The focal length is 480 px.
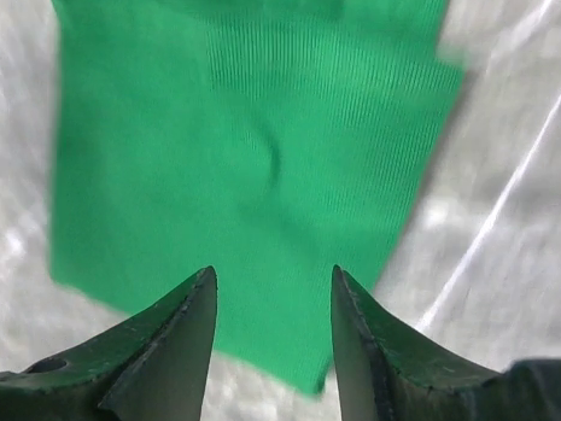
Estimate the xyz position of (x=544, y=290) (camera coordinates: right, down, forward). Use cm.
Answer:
(12.1, 3.7, 21.4)

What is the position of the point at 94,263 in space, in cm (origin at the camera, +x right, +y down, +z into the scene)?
(-11.1, 3.2, 28.4)

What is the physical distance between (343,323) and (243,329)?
0.516 feet

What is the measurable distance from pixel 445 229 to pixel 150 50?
172 millimetres

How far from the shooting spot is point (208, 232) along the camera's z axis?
258 millimetres

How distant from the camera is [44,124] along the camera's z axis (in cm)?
29.3

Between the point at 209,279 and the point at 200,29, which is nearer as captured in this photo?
the point at 209,279

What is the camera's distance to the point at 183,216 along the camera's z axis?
0.854 ft

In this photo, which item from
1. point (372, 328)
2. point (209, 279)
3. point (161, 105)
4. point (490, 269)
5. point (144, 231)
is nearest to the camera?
point (372, 328)

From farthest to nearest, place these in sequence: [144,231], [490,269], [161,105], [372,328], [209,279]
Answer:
[144,231] > [161,105] > [490,269] > [209,279] > [372,328]

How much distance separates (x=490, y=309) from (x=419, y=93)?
109 millimetres

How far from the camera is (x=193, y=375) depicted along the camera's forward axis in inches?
4.58

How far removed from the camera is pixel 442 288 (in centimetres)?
23.0

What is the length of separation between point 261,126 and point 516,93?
115 mm

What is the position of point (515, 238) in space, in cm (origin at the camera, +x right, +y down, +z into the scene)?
(10.7, 1.3, 21.3)

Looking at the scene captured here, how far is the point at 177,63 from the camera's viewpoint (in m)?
0.24

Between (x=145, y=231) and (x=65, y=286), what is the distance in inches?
2.87

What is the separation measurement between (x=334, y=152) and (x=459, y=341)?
11.3 centimetres

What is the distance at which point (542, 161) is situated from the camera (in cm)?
20.2

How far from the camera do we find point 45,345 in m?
0.34

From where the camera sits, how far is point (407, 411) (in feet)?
0.18

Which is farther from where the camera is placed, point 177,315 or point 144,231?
point 144,231

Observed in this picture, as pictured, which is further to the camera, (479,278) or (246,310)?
(246,310)
